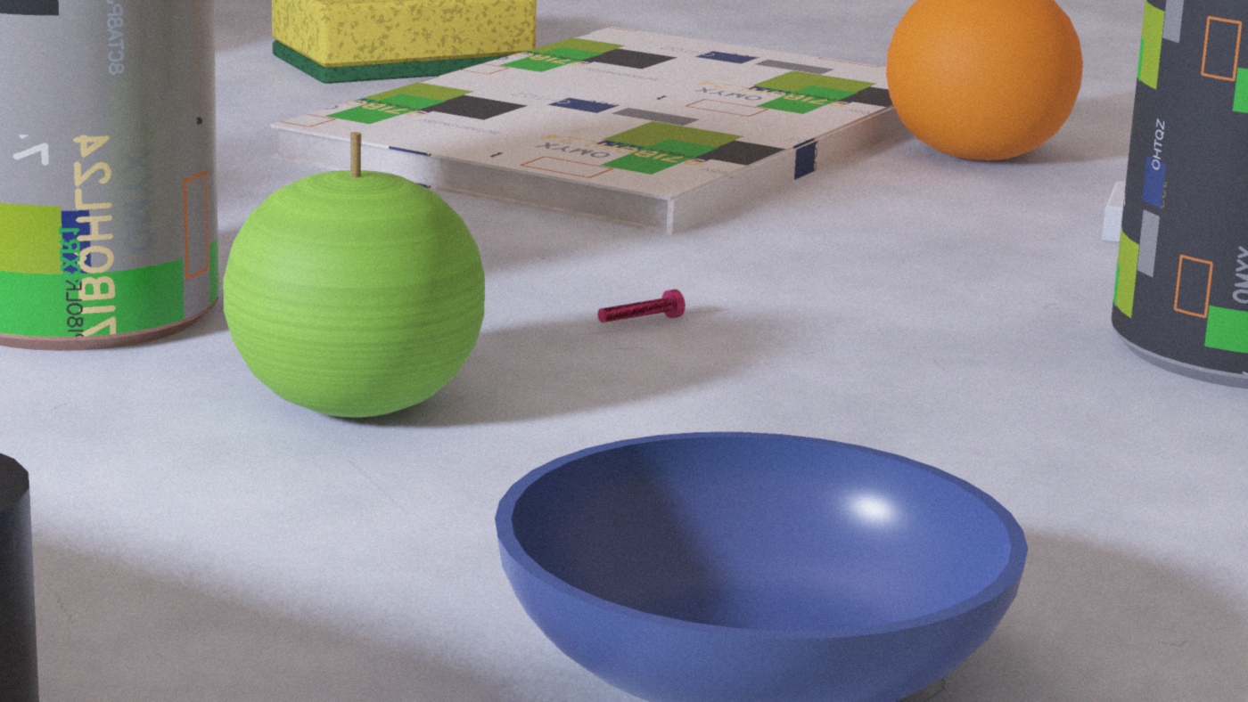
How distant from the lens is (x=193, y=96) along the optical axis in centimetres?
59.8

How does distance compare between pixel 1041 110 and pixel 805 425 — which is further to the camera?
pixel 1041 110

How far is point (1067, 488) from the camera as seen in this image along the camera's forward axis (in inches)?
21.09

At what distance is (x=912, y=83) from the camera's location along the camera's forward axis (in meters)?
0.805

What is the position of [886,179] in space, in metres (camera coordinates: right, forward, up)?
(0.087, 0.797, 0.057)

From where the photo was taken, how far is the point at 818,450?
475 millimetres

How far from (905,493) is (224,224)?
30.9cm

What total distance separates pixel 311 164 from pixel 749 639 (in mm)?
428

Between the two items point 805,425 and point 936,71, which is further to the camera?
point 936,71

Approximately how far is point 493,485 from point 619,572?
0.070 metres

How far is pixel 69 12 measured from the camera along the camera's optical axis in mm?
569

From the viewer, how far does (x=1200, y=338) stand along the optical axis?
603 mm

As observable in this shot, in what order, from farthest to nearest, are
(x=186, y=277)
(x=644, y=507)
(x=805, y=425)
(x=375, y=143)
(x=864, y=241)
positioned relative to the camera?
(x=375, y=143) > (x=864, y=241) > (x=186, y=277) > (x=805, y=425) > (x=644, y=507)

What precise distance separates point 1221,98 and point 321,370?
0.228m

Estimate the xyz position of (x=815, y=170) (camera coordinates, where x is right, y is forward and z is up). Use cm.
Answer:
(6.4, 80.4, 6.0)

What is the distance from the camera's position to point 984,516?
448 mm

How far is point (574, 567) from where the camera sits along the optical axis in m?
0.455
